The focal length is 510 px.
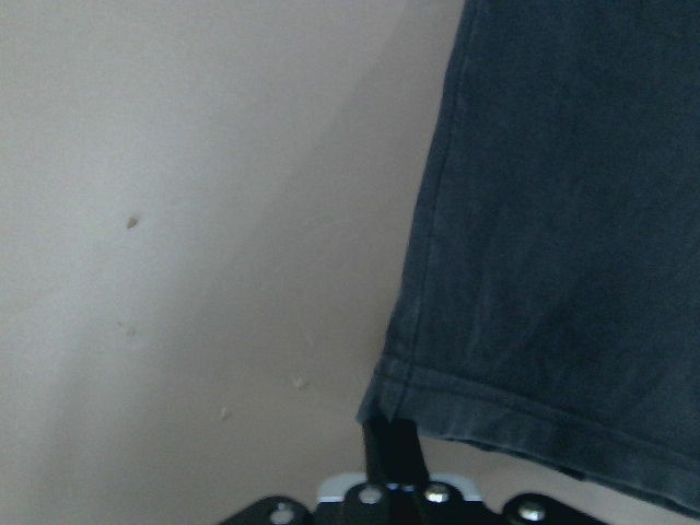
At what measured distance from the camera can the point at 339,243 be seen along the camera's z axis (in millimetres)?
186

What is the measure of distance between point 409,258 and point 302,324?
0.045 meters

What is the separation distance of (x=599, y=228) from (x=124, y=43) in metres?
0.185

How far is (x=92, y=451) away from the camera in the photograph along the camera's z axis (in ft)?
0.583

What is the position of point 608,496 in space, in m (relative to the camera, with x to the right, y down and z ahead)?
(0.098, 0.088, 0.192)

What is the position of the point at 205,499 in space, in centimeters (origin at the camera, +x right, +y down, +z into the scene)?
(-5.2, 8.3, 18.1)

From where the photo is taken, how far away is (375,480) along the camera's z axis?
4.58 inches

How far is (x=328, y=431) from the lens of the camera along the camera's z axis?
0.184 m

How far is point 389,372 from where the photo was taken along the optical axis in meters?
0.171

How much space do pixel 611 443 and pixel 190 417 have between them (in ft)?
0.491

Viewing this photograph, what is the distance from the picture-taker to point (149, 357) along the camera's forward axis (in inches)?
7.09

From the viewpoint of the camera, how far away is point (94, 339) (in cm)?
17.8

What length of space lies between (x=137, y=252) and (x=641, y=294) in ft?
0.605

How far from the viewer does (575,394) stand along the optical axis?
182mm

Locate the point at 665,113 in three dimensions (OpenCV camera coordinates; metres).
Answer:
(0.118, -0.057, 0.190)

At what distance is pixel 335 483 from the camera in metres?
0.121

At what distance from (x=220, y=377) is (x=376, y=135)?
0.105m

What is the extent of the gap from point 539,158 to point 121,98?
0.498ft
